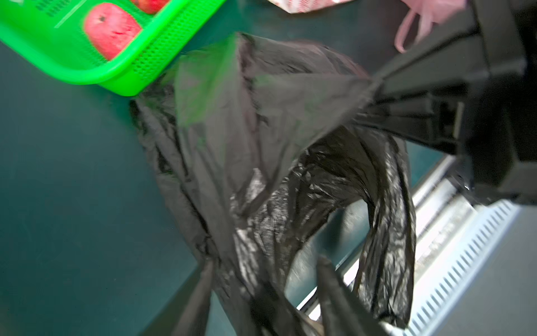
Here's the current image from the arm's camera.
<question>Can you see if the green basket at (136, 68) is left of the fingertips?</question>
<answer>yep</answer>
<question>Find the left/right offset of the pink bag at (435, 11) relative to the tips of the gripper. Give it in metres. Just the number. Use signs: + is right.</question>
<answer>+0.279</answer>
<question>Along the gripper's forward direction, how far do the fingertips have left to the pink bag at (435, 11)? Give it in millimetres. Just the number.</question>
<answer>316</answer>
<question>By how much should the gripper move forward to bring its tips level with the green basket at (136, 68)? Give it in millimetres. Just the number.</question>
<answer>224</answer>
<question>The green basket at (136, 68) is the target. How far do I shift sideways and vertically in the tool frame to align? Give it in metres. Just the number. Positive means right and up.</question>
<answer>(-0.178, +0.080)</answer>
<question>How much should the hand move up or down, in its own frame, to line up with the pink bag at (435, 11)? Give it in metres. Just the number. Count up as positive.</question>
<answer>+0.157</answer>
